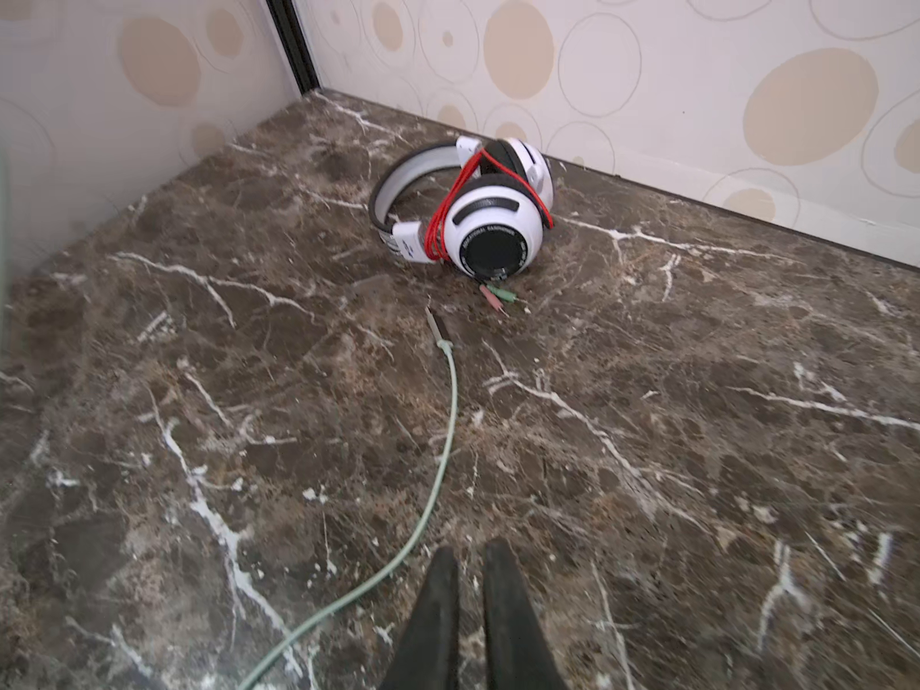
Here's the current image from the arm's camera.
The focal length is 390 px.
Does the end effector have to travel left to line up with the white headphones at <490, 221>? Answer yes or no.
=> No
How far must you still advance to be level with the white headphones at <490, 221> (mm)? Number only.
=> 292
